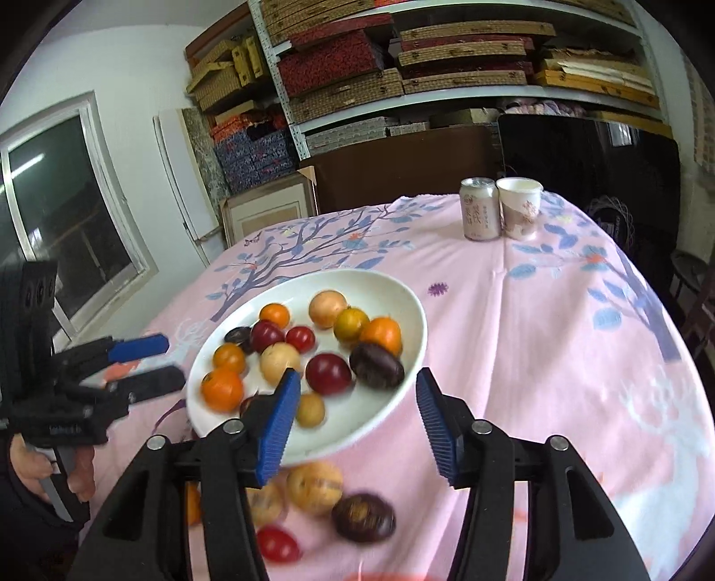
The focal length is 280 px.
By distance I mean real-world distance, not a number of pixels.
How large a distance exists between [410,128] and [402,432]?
121.8 cm

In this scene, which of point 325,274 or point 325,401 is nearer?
point 325,401

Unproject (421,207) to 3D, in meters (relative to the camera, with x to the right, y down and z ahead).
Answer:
(0.132, -0.207, 0.553)

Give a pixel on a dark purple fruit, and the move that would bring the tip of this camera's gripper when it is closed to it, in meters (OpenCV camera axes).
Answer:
[363,516], offset (0.001, 0.090, 0.000)

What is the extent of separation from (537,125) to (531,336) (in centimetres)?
98.8

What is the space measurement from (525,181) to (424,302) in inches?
10.43

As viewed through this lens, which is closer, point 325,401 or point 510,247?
point 325,401

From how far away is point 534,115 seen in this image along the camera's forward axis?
68.5cm

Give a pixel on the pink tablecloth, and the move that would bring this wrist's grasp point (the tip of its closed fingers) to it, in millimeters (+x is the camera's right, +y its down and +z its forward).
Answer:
(558, 339), offset (178, -5, 70)

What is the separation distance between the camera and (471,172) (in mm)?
986

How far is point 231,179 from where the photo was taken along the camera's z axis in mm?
1460

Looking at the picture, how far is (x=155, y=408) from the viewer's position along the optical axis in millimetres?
273

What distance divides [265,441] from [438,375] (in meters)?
0.183

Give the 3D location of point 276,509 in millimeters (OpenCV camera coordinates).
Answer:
(-57, 141, 144)

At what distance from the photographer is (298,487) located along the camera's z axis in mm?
148

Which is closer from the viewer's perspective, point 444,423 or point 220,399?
point 444,423

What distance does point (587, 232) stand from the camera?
0.311m

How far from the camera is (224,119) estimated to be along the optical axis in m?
1.235

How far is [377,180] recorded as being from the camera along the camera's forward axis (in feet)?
3.748
